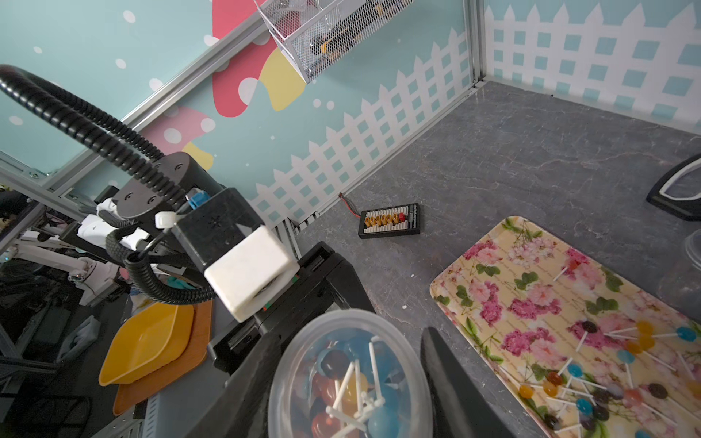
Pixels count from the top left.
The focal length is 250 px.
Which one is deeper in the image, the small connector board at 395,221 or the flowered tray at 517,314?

I'd go with the small connector board.

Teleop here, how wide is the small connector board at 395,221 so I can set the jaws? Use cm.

I'd estimate 6.8 centimetres.

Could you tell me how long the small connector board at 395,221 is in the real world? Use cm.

It's about 14.2 centimetres long.

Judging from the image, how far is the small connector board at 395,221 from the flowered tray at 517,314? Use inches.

10.6 inches or so.

